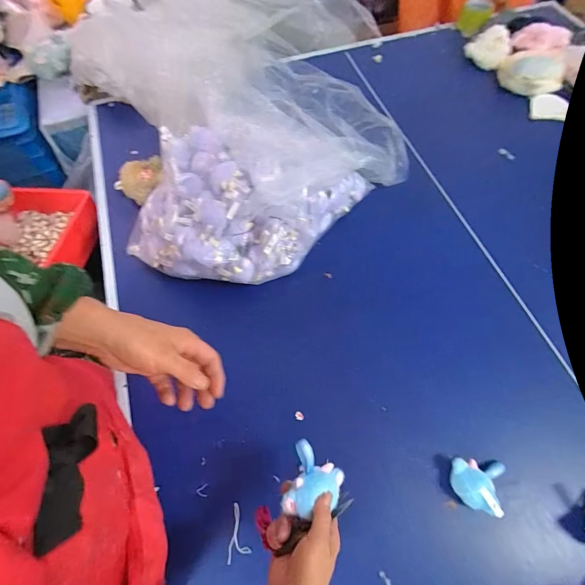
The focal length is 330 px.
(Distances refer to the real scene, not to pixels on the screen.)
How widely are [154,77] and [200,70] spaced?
0.12 m

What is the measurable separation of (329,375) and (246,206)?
1.095 ft

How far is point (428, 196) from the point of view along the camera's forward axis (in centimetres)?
69.6

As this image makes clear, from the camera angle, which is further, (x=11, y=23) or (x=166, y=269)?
(x=11, y=23)

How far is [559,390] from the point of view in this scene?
0.56m

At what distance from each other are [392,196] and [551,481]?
0.57 meters

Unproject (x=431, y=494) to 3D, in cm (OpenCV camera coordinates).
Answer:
(21.4, 31.0, 50.9)

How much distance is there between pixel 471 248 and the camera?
67.8cm

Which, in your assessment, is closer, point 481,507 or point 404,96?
point 481,507

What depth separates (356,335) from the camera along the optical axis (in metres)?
0.62

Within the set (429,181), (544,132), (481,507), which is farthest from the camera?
(544,132)

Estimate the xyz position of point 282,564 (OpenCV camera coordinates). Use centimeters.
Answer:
(-1.1, 29.2, 35.4)

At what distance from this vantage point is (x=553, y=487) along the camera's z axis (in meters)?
0.50

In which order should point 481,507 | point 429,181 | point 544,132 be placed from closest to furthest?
point 481,507 < point 429,181 < point 544,132

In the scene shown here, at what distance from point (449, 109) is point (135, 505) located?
107.6 centimetres

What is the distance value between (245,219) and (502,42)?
0.85 m

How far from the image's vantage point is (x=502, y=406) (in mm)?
559

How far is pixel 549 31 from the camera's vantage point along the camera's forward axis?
32.28 inches

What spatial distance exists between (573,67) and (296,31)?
723mm

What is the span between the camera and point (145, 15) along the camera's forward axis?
0.77 meters

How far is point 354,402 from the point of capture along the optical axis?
55.9 cm

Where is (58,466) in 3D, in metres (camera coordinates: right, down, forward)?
(-0.144, 0.107, 0.204)
